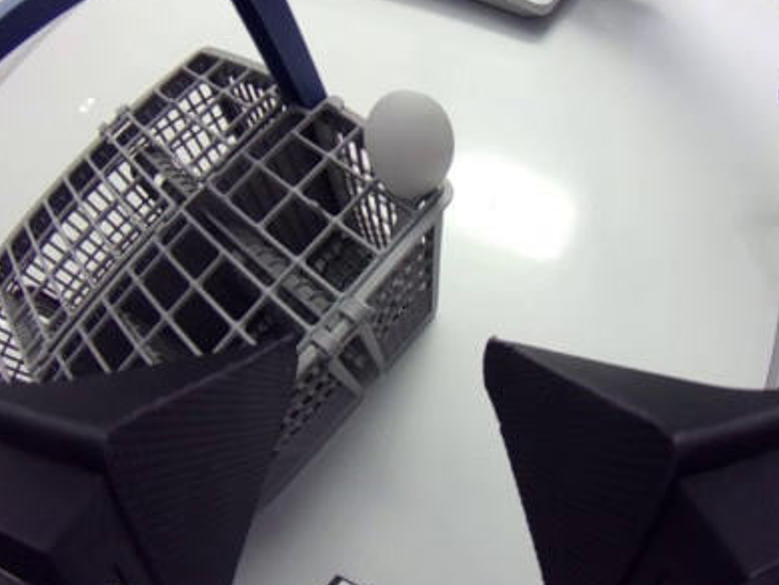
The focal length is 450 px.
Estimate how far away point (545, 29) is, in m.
0.36
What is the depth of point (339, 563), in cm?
18.8
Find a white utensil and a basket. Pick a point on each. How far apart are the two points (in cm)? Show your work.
White utensil: pixel (409, 135), depth: about 12.8 cm
Basket: pixel (169, 249), depth: about 14.8 cm
Difference in the image plane: about 9.0 cm
Depth difference = 14.8 - 12.8 = 2.0 cm
Total distance = sqrt(difference in the image plane^2 + depth difference^2) = sqrt(9.0^2 + 2.0^2) = 9.2 cm
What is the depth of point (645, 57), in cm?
33.6
